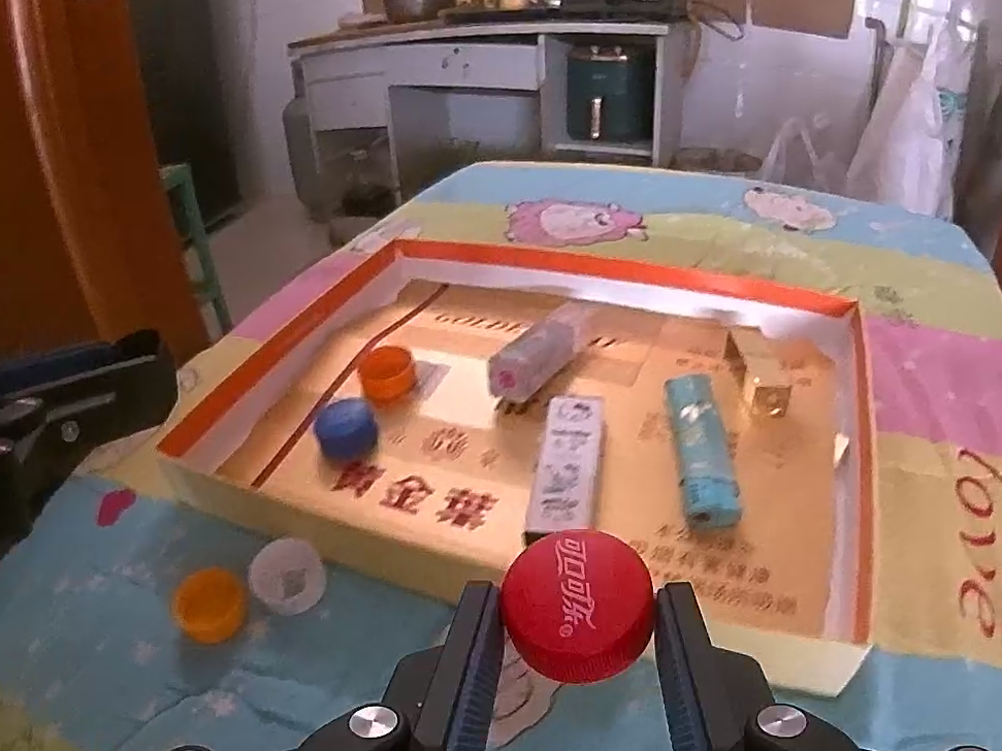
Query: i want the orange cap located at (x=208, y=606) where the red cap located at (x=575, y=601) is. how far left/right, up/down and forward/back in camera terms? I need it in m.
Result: right 0.143 / up 0.035 / back 0.094
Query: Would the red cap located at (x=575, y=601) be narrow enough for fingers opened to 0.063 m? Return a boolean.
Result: True
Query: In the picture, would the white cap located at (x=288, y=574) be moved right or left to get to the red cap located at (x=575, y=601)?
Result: right
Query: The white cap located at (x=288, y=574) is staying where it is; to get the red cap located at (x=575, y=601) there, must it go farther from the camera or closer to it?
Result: farther
